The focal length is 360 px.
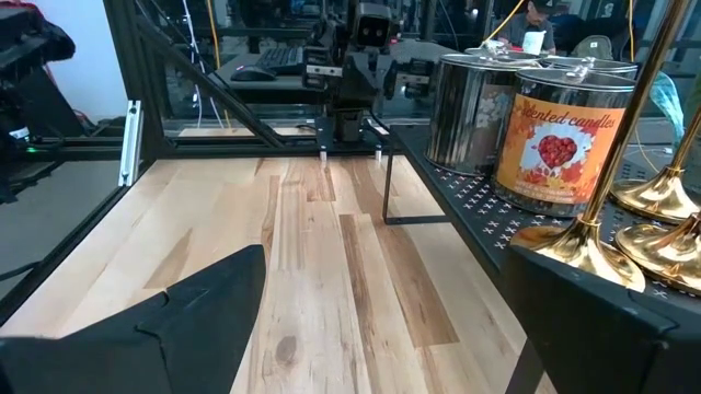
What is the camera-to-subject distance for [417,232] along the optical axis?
1.550ft

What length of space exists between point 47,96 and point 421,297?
2.922m

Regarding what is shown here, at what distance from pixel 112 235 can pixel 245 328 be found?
445 mm

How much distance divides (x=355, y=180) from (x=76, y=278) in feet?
1.300

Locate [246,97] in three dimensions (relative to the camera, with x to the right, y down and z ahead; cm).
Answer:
(-30.7, -27.8, 99.4)

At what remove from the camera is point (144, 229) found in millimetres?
456

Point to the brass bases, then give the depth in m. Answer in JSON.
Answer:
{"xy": [646, 208], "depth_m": 0.255}

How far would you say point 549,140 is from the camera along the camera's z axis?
0.232 m

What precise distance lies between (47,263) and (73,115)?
2.846 m

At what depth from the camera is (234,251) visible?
0.424 m

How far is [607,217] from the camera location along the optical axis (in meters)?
0.254

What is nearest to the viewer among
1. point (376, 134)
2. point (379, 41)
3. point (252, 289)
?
point (252, 289)

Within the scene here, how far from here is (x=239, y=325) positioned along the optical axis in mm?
87

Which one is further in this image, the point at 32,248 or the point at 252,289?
the point at 32,248

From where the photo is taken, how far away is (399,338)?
320mm

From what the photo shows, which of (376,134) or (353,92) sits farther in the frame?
(376,134)

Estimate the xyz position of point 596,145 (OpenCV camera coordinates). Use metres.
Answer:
(0.154, -0.033, 0.226)

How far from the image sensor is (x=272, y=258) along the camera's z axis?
414 mm
